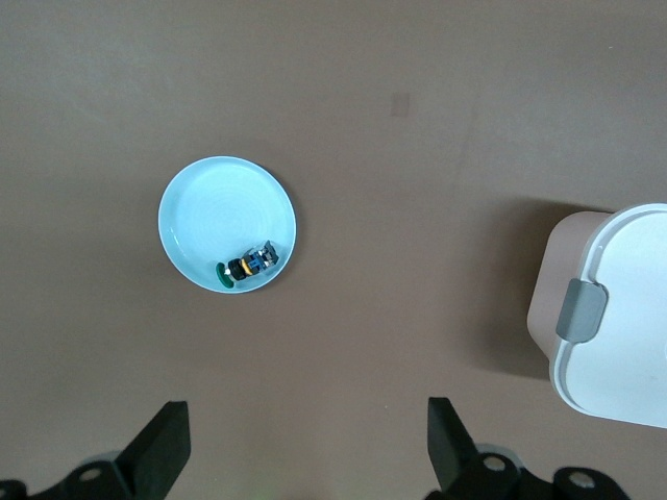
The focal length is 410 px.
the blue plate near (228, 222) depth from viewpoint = 550 millimeters.
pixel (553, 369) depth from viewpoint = 430 millimeters.
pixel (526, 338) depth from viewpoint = 578 millimeters.
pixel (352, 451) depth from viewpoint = 630 millimeters.
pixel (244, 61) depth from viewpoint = 506 millimeters.
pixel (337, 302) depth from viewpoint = 575 millimeters.
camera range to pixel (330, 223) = 549 millimeters.
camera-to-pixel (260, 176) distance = 533 millimeters.
